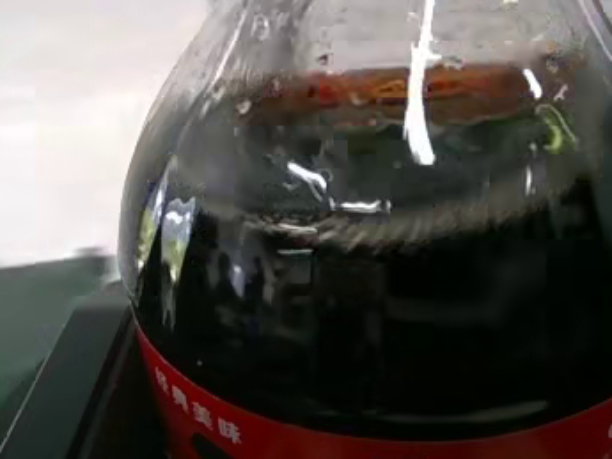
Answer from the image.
Question: Find the distance between the surface at 167,362 and the camera. [cm] Roughly is fine. Number only.
Answer: 7

Question: What's the range from the camera to the surface at 236,440? [cm] Roughly is fine. Number only.
Answer: 6

Question: Depth reading at the surface at 114,365? [cm] Roughly is fine. Number only.
Answer: 7

Question: What's the distance from my viewpoint to the surface at 254,367? [cm] Roughly is fine. Number only.
Answer: 6

Question: Guess how far the surface at 96,415 is from the lens. [cm] Roughly is fine. Number only.
Answer: 7

